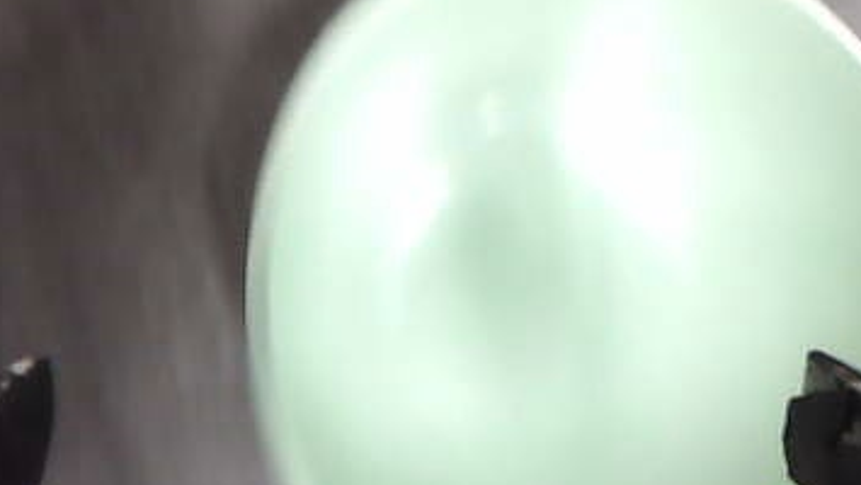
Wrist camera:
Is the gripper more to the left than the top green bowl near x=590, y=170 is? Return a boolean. True
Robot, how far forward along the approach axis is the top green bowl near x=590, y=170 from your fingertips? Approx. 11.6 centimeters.
